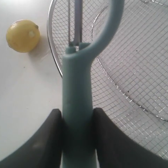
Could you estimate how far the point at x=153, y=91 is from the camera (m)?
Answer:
Depth: 0.242 m.
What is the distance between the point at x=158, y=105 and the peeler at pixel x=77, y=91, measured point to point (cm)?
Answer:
~16.4 cm
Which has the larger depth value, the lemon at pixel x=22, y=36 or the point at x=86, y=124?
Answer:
The lemon at pixel x=22, y=36, it's more distant.
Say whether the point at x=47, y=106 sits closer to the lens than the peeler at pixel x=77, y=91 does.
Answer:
No
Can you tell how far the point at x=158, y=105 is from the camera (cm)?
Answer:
23.6 cm.
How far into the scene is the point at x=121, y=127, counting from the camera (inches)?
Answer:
Around 9.9 in.
